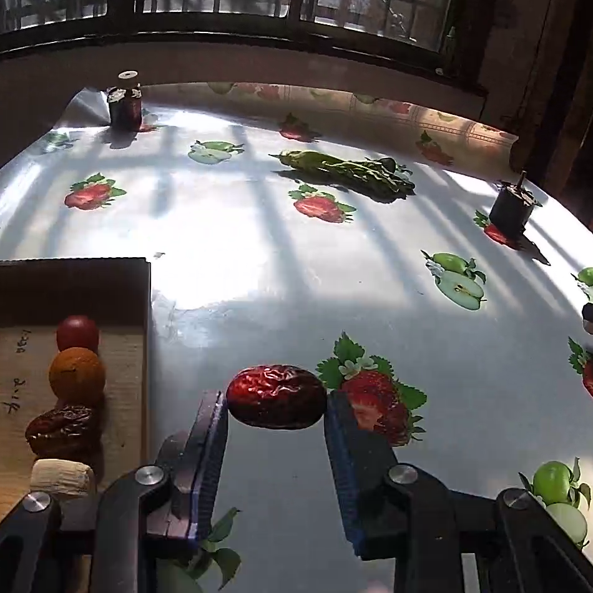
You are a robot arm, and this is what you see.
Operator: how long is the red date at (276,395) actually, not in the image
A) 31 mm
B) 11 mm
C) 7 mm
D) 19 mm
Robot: A)
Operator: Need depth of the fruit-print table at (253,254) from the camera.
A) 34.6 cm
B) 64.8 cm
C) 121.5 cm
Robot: A)
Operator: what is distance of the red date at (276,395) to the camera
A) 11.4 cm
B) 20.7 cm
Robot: A)
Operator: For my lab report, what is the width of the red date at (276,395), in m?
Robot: 0.021 m
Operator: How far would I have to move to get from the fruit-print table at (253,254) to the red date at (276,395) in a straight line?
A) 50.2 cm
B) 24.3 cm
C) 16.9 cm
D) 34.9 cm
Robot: B)
